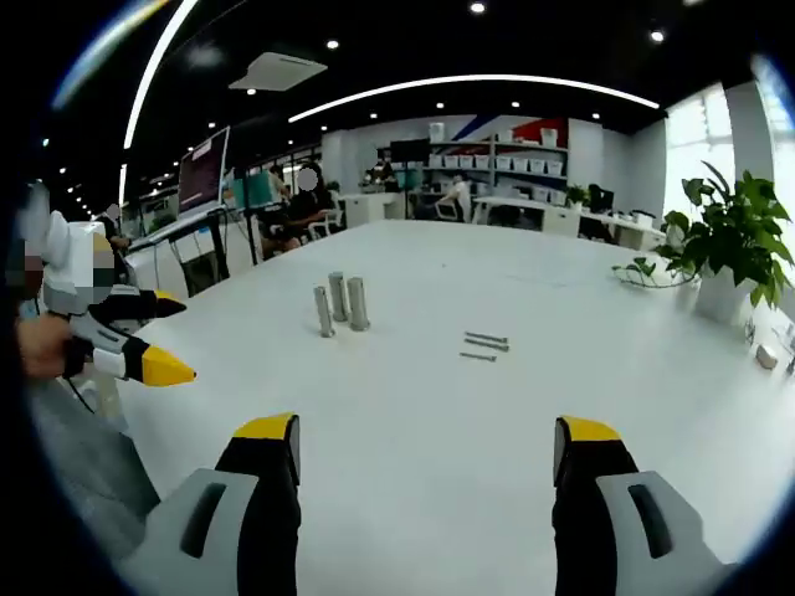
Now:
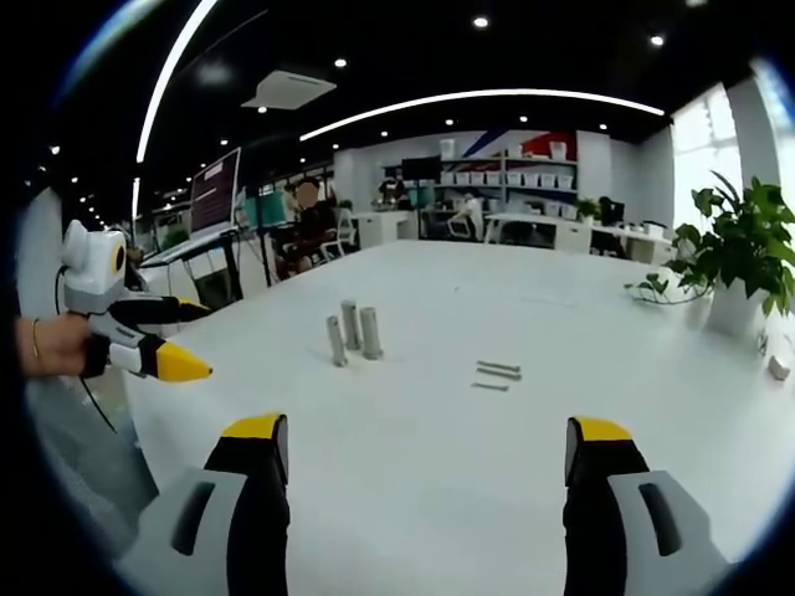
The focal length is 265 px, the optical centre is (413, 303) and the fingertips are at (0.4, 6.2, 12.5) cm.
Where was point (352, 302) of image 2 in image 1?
[339, 273]
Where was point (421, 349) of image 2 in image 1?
[409, 321]
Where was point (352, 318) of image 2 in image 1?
[339, 289]
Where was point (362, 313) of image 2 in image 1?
[349, 284]
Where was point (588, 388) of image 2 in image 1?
[575, 362]
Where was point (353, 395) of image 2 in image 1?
[341, 366]
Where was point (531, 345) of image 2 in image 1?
[518, 321]
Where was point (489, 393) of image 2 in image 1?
[477, 363]
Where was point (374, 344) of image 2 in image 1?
[361, 315]
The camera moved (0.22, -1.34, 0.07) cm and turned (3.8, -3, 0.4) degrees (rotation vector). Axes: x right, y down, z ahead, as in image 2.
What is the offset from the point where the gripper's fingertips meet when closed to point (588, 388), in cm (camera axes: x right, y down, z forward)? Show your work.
Same point in image 1: (575, 362)
Lens distortion: too large to triangulate
Estimated depth ≈ 24.1 cm
Right of the camera ≈ 19.8 cm
Down from the camera ≈ 9.5 cm
Offset = (right, down, depth) - fingertips = (19.8, 9.5, 24.1) - (0.4, 6.2, 12.5) = (19.4, 3.3, 11.6) cm
If I closed now, would that point be between the fingertips? no
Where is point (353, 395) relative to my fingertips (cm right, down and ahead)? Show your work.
Same point in image 1: (341, 366)
Lens distortion: too large to triangulate
Estimated depth ≈ 26.4 cm
Right of the camera ≈ -6.4 cm
Down from the camera ≈ 9.7 cm
Offset = (right, down, depth) - fingertips = (-6.4, 9.7, 26.4) - (0.4, 6.2, 12.5) = (-6.8, 3.5, 13.9) cm
If I closed now, would that point be between the fingertips? no
